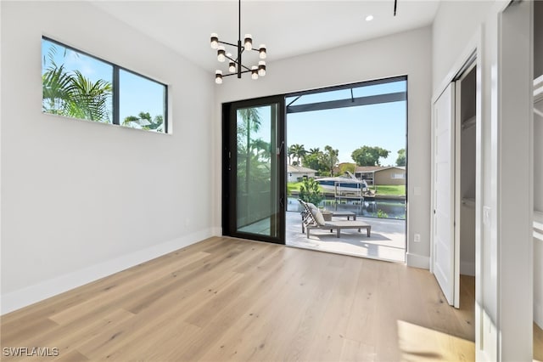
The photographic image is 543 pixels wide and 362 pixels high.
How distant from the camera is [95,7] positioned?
106 inches

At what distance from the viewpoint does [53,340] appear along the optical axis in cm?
173

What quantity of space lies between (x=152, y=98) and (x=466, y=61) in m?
3.70

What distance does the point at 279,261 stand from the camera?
334 centimetres

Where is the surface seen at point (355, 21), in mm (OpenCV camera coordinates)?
(1055, -1988, 2928)

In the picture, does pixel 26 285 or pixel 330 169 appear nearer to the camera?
pixel 26 285

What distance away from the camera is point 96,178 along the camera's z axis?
2729 mm

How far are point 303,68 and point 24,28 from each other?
324 centimetres

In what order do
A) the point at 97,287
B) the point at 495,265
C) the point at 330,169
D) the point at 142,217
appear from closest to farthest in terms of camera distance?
the point at 495,265
the point at 97,287
the point at 142,217
the point at 330,169

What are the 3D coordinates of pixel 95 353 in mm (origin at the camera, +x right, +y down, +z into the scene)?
(-1211, 1182, 1611)

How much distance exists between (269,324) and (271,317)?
0.31 ft

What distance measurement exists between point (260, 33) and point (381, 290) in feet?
11.5

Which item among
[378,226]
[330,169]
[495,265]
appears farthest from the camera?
[330,169]

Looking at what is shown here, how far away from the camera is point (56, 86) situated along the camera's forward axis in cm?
244

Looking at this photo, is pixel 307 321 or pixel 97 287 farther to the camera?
pixel 97 287

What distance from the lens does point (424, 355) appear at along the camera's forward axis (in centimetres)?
158

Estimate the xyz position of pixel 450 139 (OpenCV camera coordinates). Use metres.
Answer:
(1.66, -0.38, 2.16)

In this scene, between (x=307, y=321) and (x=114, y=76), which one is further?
(x=114, y=76)

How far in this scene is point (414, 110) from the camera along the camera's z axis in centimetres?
311

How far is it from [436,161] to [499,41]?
1743mm

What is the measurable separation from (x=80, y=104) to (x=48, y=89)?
29cm

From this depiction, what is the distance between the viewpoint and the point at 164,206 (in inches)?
142

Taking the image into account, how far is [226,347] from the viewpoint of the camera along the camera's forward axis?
5.42 feet
